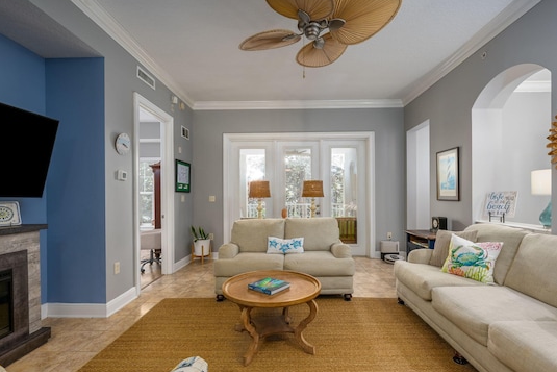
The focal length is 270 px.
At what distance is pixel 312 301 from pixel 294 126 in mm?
3546

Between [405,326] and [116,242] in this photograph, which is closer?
[405,326]

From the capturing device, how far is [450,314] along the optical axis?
175cm

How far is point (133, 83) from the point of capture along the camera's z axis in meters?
3.23

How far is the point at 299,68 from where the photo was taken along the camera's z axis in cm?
361

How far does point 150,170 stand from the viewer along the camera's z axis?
255 inches

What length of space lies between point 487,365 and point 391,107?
169 inches

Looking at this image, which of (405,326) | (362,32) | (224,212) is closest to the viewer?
(362,32)

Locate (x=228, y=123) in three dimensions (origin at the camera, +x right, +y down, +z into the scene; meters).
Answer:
(-0.91, -1.14, 5.03)

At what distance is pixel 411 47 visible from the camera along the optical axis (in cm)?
311

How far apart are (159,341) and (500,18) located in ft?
13.8

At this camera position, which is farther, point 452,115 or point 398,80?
point 398,80

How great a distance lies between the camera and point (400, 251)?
4.74 metres

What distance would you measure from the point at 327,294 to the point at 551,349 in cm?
206

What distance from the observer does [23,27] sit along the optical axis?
7.38 ft

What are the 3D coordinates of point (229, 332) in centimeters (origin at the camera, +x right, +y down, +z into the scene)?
(-41, 126, 227)

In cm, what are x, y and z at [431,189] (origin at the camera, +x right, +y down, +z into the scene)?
(230, 5, 392)

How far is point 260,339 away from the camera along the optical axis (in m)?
2.10

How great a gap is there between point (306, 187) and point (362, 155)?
4.56 ft

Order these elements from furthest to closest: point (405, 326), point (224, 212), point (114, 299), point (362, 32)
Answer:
point (224, 212) > point (114, 299) > point (405, 326) > point (362, 32)

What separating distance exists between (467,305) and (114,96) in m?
3.58

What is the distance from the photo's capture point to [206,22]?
2703 mm

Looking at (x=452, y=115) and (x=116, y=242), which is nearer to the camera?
(x=116, y=242)
